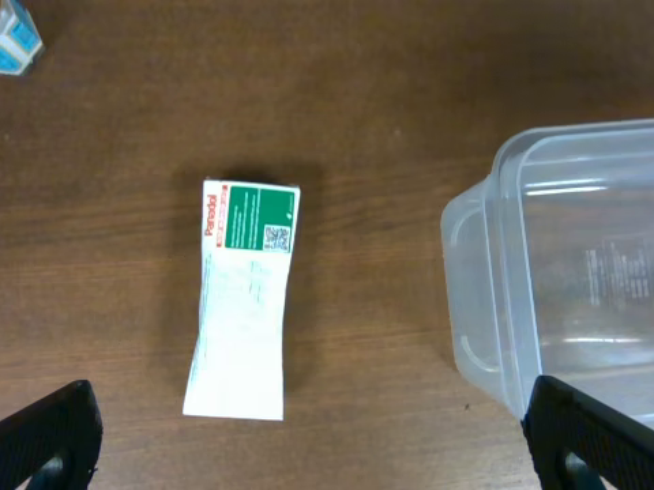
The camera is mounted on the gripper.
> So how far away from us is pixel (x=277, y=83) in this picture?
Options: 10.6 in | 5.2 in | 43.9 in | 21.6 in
10.6 in
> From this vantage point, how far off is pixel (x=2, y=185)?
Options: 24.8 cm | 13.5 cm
24.8 cm
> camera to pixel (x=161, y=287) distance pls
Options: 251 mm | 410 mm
251 mm
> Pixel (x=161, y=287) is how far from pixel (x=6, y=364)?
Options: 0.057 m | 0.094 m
0.094 m
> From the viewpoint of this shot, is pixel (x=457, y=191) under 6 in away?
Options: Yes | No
No
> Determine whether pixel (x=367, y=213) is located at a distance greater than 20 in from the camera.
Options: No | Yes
No
